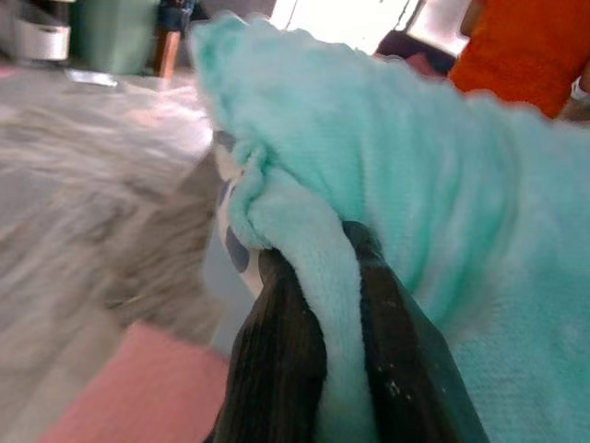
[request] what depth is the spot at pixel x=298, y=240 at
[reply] 7.1 cm
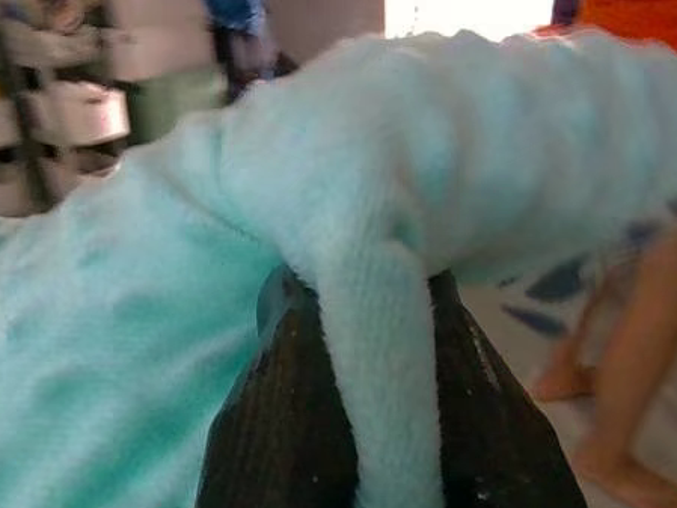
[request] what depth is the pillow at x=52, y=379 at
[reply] 9.9 cm
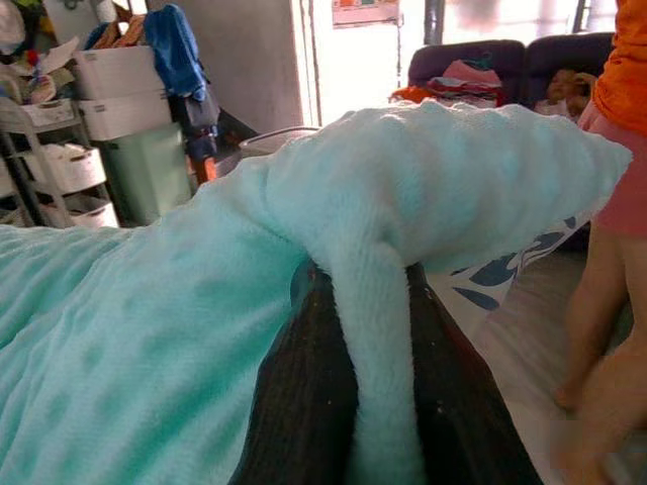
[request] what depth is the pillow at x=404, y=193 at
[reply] 8.8 cm
